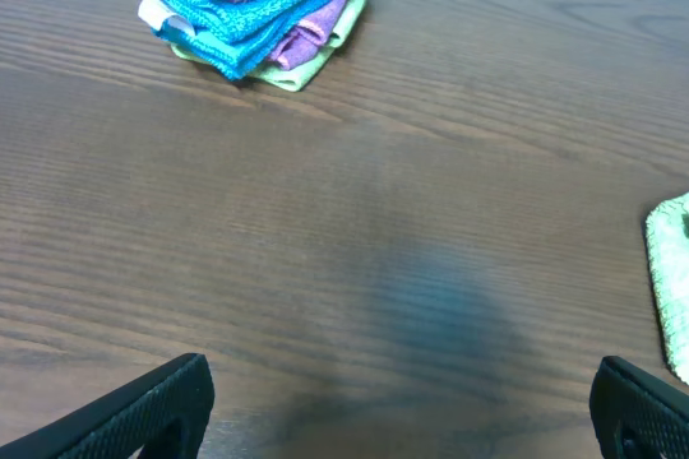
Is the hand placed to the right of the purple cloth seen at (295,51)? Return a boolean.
true
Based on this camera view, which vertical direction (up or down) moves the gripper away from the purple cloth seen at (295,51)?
down
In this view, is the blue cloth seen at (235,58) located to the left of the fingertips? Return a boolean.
true
